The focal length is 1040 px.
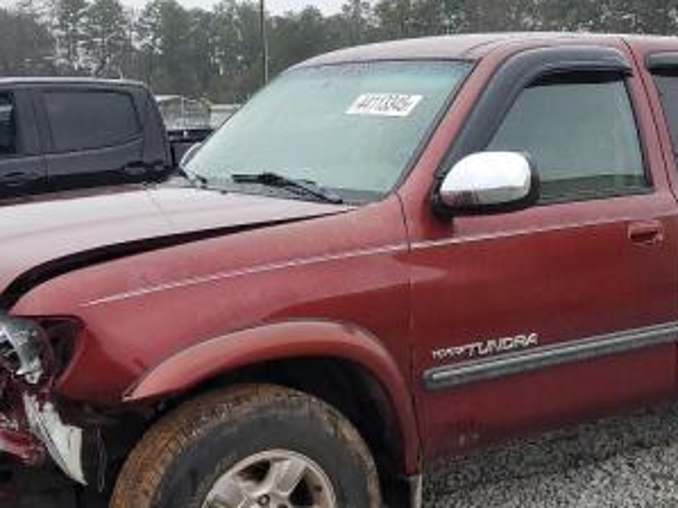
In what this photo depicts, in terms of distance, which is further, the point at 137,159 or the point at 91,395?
the point at 137,159

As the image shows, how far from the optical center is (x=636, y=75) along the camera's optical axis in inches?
159

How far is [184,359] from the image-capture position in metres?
2.90

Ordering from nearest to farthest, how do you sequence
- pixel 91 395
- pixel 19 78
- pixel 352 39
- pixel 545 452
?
pixel 91 395, pixel 545 452, pixel 19 78, pixel 352 39

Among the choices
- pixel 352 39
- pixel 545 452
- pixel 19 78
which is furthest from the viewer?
pixel 352 39

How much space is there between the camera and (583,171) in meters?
3.82

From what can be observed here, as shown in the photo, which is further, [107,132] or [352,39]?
[352,39]

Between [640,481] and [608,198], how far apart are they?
4.81ft

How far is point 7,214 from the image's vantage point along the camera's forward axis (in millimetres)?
3595

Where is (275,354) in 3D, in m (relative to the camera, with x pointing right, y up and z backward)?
(-0.18, -0.30, -3.05)

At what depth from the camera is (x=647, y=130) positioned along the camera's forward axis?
157 inches

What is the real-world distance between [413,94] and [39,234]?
141 cm

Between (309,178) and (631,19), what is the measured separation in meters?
49.8

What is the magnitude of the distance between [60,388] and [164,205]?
97 cm

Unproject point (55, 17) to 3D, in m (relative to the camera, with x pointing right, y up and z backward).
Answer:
(-20.55, 17.11, -80.49)

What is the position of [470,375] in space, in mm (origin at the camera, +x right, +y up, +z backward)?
(448, -413, -3491)

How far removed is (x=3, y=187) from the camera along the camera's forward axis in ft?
25.6

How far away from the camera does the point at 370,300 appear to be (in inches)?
128

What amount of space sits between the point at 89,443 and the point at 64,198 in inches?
50.0

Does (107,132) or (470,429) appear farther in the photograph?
(107,132)

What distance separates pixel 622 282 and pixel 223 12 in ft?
249

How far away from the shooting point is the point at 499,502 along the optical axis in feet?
14.3

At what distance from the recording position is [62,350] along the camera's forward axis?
2836 millimetres
